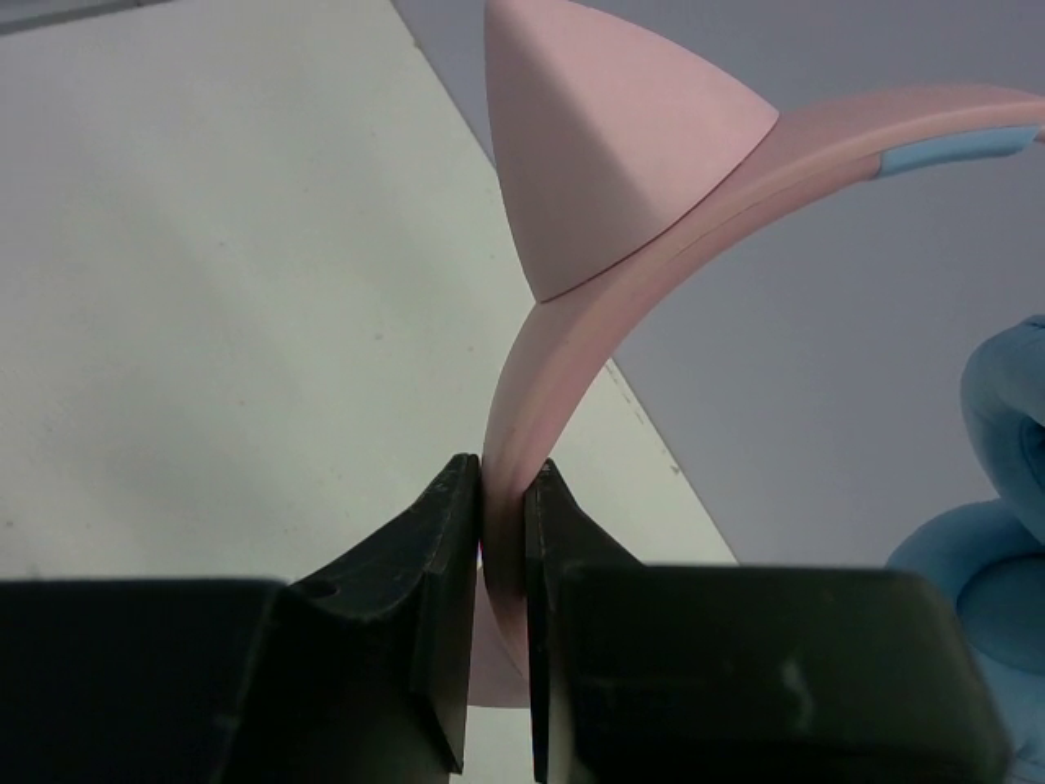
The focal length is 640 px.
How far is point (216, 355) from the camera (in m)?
0.465
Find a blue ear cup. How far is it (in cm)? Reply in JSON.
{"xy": [982, 551], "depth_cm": 18.1}
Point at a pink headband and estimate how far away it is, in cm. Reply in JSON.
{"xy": [644, 162], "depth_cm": 10.2}
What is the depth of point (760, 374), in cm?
66.0
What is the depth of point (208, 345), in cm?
46.3
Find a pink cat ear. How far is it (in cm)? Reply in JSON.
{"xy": [618, 129], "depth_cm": 10.4}
